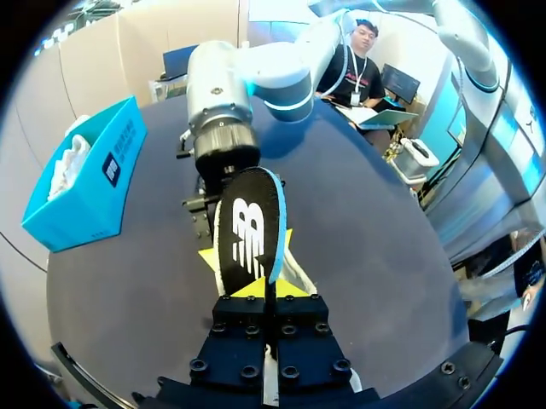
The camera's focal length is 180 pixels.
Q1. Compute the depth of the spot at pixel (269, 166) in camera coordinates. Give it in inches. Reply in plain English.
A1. I'd estimate 14.1 inches.

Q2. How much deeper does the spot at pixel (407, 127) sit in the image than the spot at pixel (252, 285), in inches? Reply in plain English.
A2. The spot at pixel (407, 127) is farther by 69.4 inches.

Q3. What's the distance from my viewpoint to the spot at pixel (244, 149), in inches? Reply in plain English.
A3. Its depth is about 6.2 inches.

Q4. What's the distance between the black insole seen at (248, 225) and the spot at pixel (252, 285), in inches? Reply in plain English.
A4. That's roughly 1.8 inches.

